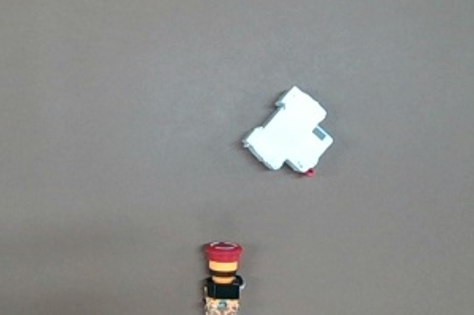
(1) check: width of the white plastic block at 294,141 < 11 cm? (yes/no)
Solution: yes
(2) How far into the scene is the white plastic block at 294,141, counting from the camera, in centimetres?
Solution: 61.1 cm
